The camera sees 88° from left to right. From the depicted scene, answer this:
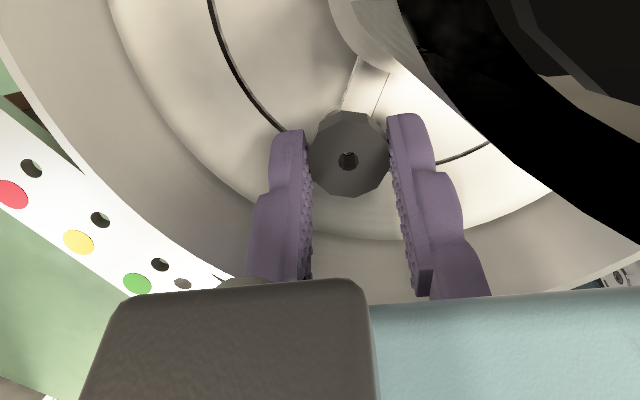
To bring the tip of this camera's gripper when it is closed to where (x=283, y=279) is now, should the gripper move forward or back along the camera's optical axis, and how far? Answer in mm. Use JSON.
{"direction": "back", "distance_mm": 39}

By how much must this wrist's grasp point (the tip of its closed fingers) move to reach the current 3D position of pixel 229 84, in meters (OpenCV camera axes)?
(-0.030, -0.024, 0.007)

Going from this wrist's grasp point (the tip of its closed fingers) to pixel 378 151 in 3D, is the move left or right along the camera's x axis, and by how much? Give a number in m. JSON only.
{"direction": "right", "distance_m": 0.022}

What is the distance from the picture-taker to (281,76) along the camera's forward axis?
0.398 ft

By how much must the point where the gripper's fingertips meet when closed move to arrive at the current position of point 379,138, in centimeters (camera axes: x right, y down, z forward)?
(2.2, 0.0, -1.5)

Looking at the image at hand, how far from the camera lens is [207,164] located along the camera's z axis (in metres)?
0.141

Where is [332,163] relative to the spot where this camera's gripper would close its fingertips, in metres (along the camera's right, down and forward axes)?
(0.007, 0.007, -0.010)

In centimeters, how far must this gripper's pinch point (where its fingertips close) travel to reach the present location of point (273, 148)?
1.5

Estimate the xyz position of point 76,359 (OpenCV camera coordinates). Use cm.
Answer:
(-25.6, 16.8, 35.2)

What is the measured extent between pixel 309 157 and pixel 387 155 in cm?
2.5

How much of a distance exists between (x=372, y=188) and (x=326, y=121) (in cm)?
2.7

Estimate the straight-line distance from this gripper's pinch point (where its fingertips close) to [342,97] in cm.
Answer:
2.3

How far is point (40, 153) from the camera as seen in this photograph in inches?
5.21

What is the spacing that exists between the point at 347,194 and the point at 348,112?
27mm

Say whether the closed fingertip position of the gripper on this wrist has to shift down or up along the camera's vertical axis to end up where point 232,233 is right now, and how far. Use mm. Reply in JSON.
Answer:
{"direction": "down", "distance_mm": 33}

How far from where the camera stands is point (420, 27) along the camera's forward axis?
0.115 feet

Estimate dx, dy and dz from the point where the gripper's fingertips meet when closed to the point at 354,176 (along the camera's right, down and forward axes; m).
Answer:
(0.015, 0.011, -0.008)

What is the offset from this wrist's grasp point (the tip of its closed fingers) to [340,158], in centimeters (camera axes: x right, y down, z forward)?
(1.0, 0.5, -0.3)

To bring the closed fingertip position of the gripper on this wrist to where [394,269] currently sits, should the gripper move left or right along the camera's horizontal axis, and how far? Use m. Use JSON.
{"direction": "right", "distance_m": 0.035}

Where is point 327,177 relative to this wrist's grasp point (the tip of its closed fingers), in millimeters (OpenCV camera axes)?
(6, 12, -7)
